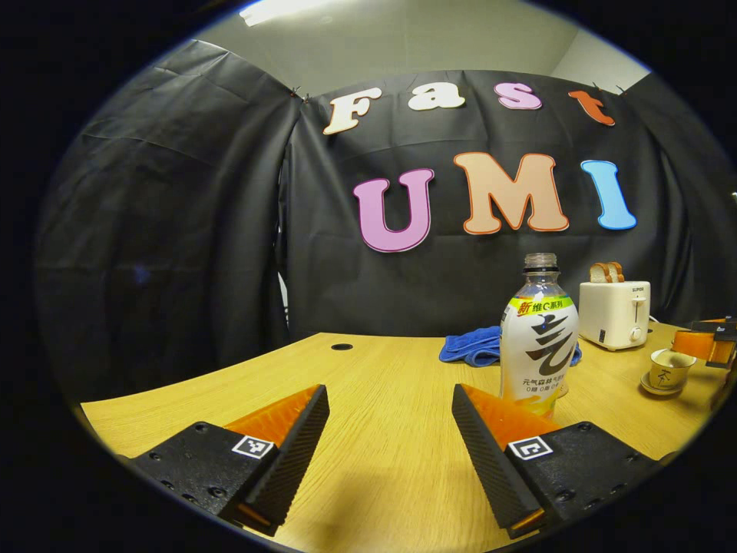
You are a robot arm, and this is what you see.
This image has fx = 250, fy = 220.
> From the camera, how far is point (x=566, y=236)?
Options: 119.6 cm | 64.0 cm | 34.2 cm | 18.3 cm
64.0 cm
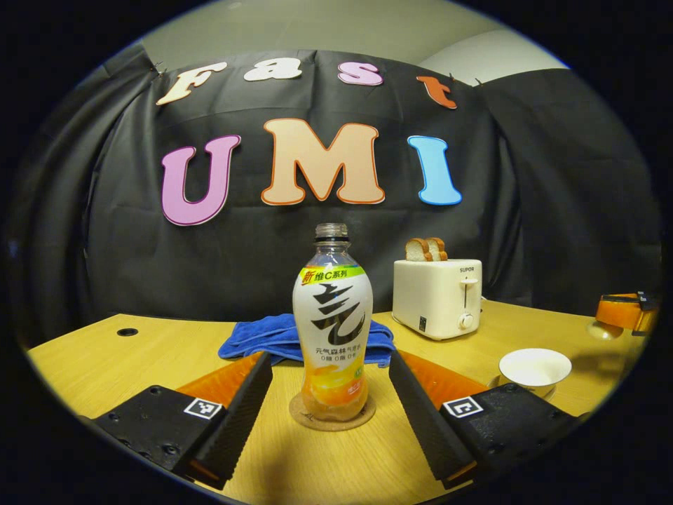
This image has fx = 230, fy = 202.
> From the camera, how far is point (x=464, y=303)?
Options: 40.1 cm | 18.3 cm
40.1 cm
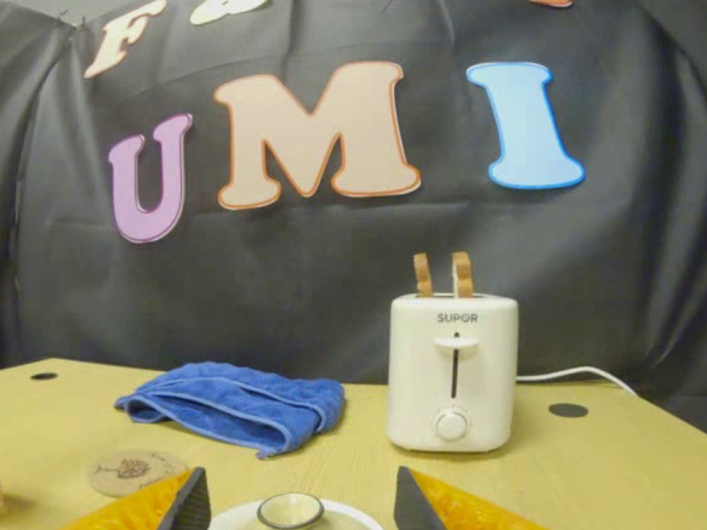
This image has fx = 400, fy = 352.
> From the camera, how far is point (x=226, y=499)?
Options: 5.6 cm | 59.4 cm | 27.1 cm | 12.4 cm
27.1 cm
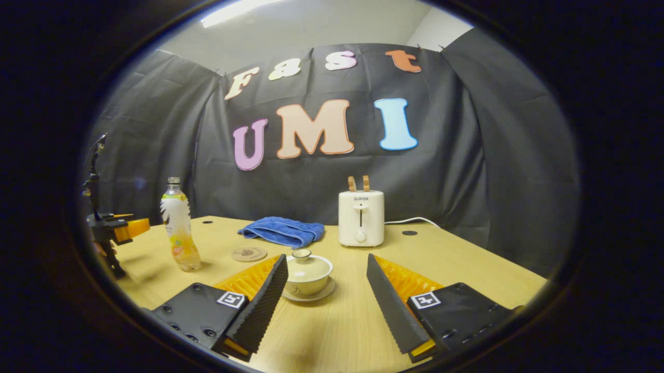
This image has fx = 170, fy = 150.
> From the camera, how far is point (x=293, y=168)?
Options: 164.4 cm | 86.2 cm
86.2 cm
